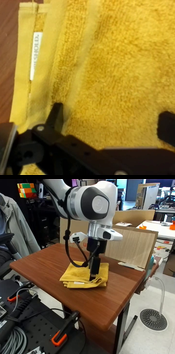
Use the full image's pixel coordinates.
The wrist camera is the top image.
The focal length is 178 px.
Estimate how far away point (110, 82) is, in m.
0.149
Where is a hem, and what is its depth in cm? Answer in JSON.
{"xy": [22, 61], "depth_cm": 17.2}
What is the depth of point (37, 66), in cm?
16.3
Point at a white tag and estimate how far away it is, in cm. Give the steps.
Pixel: (35, 55)
Edges: (31, 80), (38, 32)
Span in the image = √((38 − 31)² + (80 − 32)²) = 49 px
Physical span ≈ 4.6 cm
Distance = focal length × physical span ÷ span in the image = 178 × 4.6 ÷ 49 = 16.7 cm
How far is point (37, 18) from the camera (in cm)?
16.4
